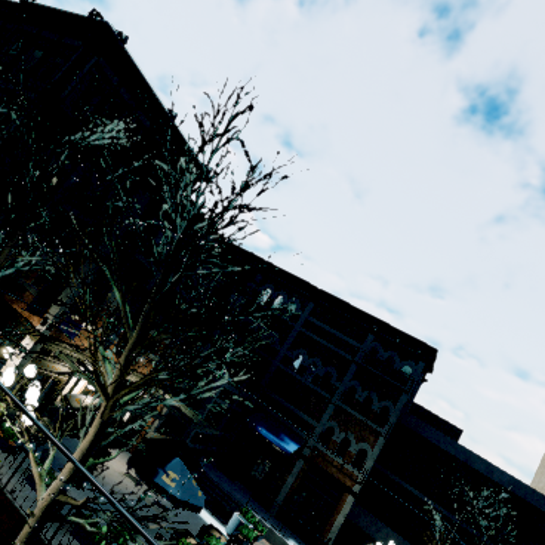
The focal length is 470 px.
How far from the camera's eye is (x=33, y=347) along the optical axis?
45.3ft

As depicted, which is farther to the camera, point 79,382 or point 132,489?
point 132,489

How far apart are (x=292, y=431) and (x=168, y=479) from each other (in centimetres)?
1429

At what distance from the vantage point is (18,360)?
13663 millimetres

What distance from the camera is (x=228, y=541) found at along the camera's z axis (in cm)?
1759

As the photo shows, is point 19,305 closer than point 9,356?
No

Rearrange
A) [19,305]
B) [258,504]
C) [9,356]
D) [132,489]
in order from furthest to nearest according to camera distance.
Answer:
1. [258,504]
2. [132,489]
3. [19,305]
4. [9,356]

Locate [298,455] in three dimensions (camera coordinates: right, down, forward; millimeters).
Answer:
(1238, 9766, 27016)

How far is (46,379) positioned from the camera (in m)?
15.4

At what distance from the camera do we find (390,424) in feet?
86.7

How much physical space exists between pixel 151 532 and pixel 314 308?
54.1ft

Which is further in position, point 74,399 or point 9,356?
point 74,399

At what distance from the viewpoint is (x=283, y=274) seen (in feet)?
102

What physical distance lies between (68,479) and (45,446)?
9614mm

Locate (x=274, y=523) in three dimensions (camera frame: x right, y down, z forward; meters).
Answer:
(-0.05, 12.44, 25.25)

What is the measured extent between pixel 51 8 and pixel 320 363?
75.1ft

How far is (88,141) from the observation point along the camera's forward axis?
11.6 meters

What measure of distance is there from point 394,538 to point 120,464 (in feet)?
50.0

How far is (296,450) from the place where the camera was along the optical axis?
1062 inches

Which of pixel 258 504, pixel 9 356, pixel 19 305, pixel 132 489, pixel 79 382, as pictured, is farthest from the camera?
pixel 258 504

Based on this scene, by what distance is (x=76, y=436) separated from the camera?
741 inches

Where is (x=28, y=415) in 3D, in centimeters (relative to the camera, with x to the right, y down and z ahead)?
(-154, 88, 295)

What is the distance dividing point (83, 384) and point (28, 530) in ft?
28.7
